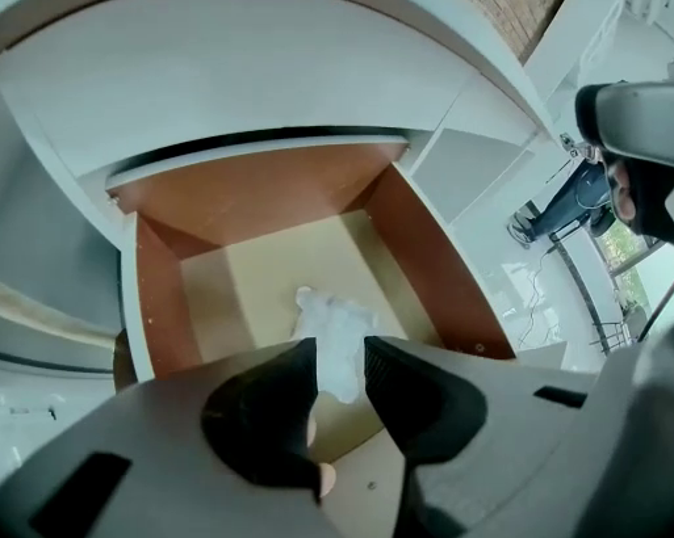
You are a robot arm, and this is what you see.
Q1. Which is more close to camera, the desk drawer at (x=266, y=190) or the spot at (x=314, y=74)?
A1. the spot at (x=314, y=74)

Q2. the spot at (x=183, y=113) or the spot at (x=242, y=152) nearer to camera
A2. the spot at (x=183, y=113)

Q3. Distance of the spot at (x=393, y=239) from the lens?
A3. 0.277 metres

Q4. Is the spot at (x=175, y=213) nearer to the point the photo was taken from than the spot at (x=347, y=200)? (Y/N)
A4. Y

Q5. i need the depth for the spot at (x=318, y=272)
A5. 0.252 metres

Q6. The desk drawer at (x=266, y=190) is how far from the spot at (x=314, y=74)?
A6. 0.118 metres

Q7. Measure the spot at (x=318, y=272) to the spot at (x=242, y=152), straight line.
A7. 0.163 metres

